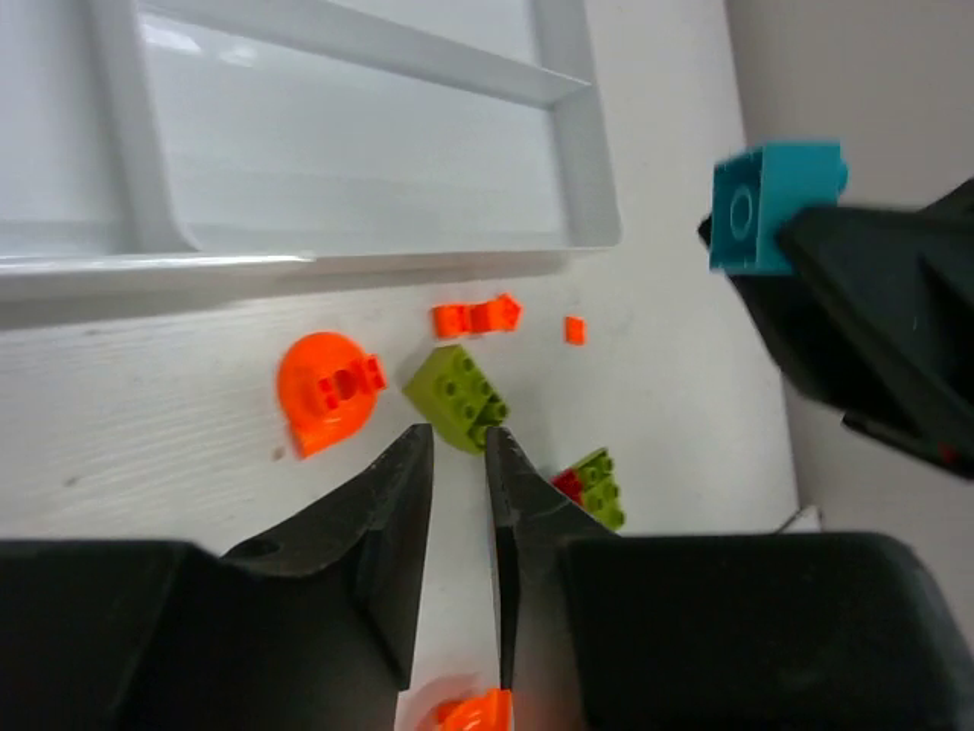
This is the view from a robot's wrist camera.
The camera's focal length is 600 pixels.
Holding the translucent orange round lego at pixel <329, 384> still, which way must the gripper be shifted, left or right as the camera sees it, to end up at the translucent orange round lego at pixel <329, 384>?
left

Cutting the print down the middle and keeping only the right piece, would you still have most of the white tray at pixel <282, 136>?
no

